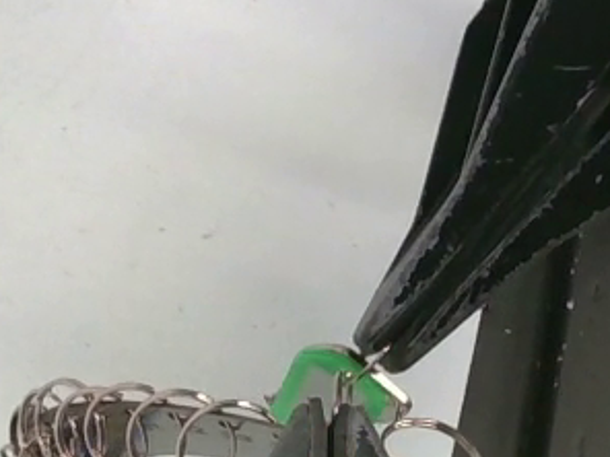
pixel (394,252) distance from pixel (470,266) (centimetres): 25.8
depth diff pixel (343,60) - pixel (291,348) (centimetres): 10.2
pixel (477,270) camera range (centimetres): 14.1
pixel (530,447) camera depth (centimetres): 36.1
